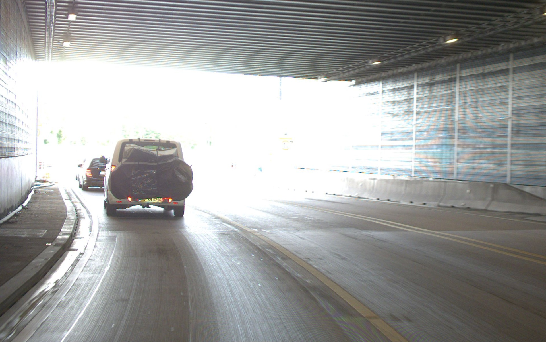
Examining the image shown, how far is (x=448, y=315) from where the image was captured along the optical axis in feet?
29.9

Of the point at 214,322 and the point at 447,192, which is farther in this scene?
the point at 447,192

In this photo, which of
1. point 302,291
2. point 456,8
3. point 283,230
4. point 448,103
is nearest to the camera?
point 302,291

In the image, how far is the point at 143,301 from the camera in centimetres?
1004

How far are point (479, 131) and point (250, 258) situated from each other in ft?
65.3

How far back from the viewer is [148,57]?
130ft

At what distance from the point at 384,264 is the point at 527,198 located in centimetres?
1401

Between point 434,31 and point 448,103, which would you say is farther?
point 448,103

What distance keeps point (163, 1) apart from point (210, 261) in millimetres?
12253

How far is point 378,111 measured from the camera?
4299 cm

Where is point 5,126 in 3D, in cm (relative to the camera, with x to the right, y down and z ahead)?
(-503, -78, 1847)

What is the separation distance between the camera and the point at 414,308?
969 cm

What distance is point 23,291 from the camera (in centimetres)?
1021

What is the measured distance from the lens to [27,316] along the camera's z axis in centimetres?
907

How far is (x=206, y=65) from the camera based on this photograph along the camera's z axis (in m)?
41.9

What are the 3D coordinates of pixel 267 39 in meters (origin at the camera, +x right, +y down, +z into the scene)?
(-0.12, -4.19, 32.19)

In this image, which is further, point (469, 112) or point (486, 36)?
point (469, 112)

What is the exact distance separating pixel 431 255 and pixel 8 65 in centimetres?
906

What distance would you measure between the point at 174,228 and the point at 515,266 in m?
7.93

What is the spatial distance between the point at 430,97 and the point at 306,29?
938 centimetres

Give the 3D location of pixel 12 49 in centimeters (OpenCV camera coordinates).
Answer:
(-516, -234, 1944)

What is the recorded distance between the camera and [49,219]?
20.2 m

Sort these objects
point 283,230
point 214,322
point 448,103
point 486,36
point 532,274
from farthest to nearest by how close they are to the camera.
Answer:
point 448,103 > point 486,36 > point 283,230 > point 532,274 > point 214,322
